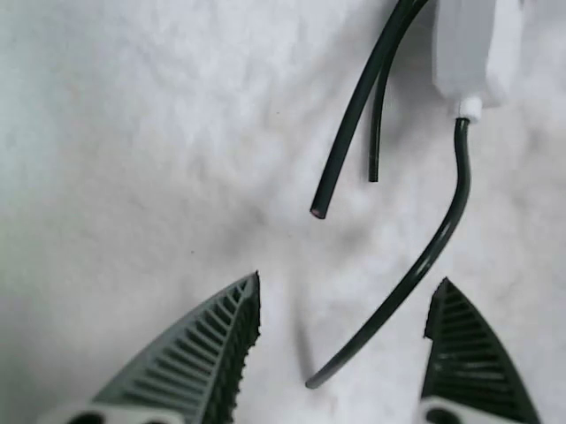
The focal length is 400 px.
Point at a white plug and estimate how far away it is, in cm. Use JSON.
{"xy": [476, 53], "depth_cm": 11.9}
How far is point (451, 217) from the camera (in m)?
0.117
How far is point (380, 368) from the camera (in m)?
0.154
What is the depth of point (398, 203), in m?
0.152
